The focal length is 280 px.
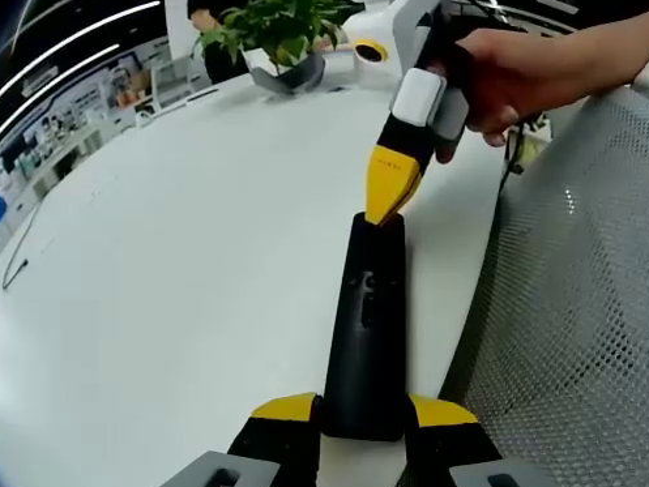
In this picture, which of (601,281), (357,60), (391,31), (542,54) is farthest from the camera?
(357,60)

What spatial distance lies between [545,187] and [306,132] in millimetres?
306

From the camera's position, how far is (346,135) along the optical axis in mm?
344

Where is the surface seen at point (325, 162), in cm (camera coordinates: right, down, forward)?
(0.0, -8.8, 29.1)

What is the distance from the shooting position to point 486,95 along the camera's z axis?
14.2 cm

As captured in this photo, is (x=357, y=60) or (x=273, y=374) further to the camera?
(x=357, y=60)

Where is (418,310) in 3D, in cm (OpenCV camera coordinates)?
(5.4, 3.9, 15.0)

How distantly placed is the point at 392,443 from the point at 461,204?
19.4 centimetres

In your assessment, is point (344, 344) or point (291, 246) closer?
point (344, 344)

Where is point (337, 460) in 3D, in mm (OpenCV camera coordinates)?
(2, 98, 98)

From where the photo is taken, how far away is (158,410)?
0.120 metres

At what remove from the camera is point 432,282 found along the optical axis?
162 millimetres

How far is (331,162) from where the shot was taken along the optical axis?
0.952ft

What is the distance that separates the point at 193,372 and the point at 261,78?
0.553m

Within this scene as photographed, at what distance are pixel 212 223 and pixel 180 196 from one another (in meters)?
0.090

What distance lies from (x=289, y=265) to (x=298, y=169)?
0.449 feet

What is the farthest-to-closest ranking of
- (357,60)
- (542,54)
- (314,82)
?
(314,82) > (357,60) > (542,54)

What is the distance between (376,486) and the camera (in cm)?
8.5

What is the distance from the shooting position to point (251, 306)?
0.552ft

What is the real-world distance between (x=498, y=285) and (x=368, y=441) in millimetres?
136

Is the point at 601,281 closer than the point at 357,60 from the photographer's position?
Yes

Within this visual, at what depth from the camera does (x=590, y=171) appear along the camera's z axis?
0.107m

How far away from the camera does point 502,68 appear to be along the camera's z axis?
0.125 meters
